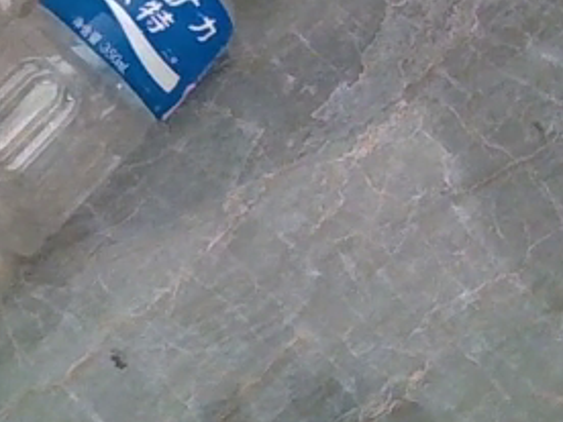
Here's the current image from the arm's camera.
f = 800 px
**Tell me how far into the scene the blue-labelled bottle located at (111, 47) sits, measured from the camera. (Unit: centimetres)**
27

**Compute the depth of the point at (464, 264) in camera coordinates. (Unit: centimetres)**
31

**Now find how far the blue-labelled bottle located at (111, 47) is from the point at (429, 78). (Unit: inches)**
5

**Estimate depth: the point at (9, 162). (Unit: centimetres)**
27

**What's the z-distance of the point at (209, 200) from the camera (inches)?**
13

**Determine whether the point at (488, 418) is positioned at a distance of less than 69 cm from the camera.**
yes

